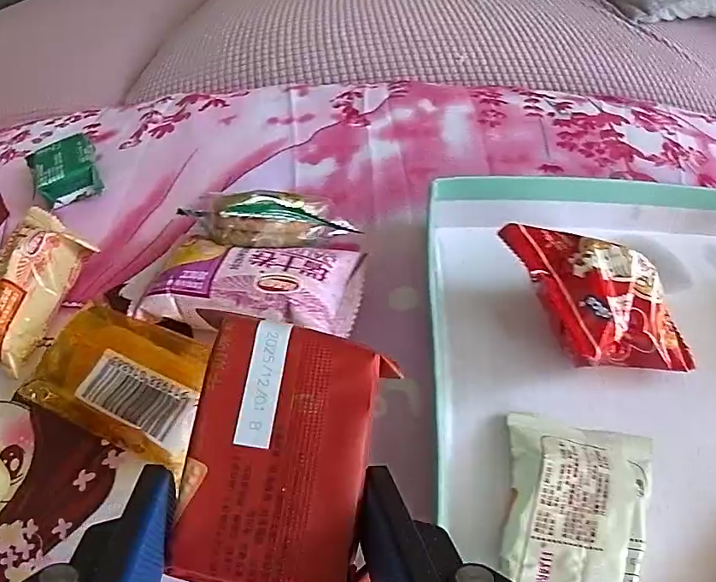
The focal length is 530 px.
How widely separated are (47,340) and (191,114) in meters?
0.205

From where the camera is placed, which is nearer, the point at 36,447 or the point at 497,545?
the point at 497,545

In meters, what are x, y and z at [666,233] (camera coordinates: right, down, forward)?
(0.176, -0.036, 0.261)

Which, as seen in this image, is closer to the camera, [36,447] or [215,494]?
[215,494]

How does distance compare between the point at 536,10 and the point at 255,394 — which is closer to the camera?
the point at 255,394

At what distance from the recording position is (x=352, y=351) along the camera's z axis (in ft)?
0.399

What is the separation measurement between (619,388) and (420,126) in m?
0.204

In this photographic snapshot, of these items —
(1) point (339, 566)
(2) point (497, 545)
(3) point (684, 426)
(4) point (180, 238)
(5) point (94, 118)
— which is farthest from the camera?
(5) point (94, 118)

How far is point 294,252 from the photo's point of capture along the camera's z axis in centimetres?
23.1

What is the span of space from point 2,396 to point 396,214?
0.235 m

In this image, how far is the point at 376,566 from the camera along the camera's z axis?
0.298 ft

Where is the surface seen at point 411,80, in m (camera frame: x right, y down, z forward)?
(0.048, -0.168, 0.398)

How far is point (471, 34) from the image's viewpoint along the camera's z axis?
0.413 m

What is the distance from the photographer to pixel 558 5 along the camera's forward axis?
0.430 metres

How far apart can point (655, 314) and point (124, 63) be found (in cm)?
58.2

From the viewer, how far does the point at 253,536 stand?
3.73 inches

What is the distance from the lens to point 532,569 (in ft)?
0.489

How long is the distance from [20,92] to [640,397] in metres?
0.662

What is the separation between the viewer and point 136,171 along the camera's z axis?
33.2cm

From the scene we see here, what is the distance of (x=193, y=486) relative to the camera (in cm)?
10.0

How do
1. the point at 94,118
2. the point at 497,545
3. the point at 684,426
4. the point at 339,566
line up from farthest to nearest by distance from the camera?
the point at 94,118
the point at 684,426
the point at 497,545
the point at 339,566

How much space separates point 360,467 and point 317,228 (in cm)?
15.2

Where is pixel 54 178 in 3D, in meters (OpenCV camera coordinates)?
(-0.192, -0.078, 0.294)
